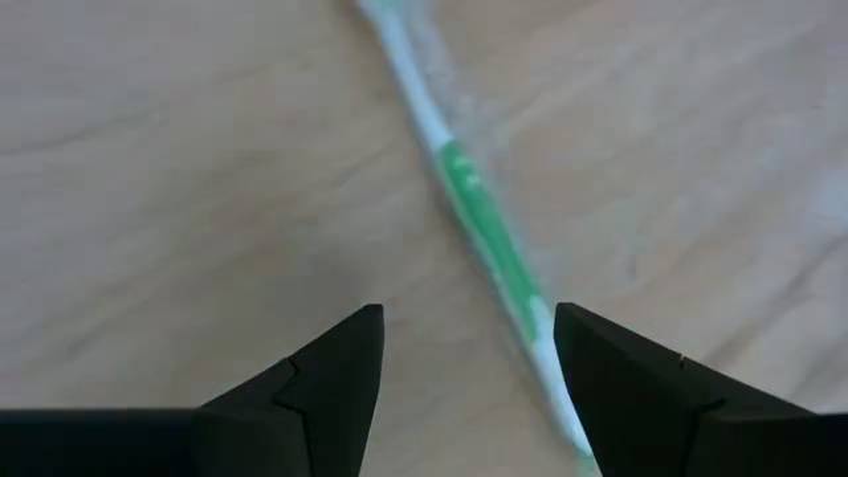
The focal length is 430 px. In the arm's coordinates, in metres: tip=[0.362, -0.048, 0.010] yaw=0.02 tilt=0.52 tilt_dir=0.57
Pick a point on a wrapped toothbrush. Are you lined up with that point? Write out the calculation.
Wrapped toothbrush: at (472, 211)
Going straight down, the gripper lands at: (438, 305)
Error right in the picture ≈ 0.010 m
Error up in the picture ≈ 0.027 m
Picture right, in the arm's axes = (cos(yaw), sin(yaw)) = (cos(0.02), sin(0.02)) = (1.000, 0.020)
Picture up, in the arm's axes = (-sin(yaw), cos(yaw)) = (-0.020, 1.000)
Move = error right × picture right + error up × picture up = 0.010 × (1.000, 0.020) + 0.027 × (-0.020, 1.000) = (0.009, 0.027) m
New position = tip + move = (0.362, -0.048) + (0.009, 0.027) = (0.371, -0.021) m
Distance to move = √(0.009² + 0.027²) = 0.028 m
Lined up (within 0.02 m)? 0.028 ≥ 0.02, so no
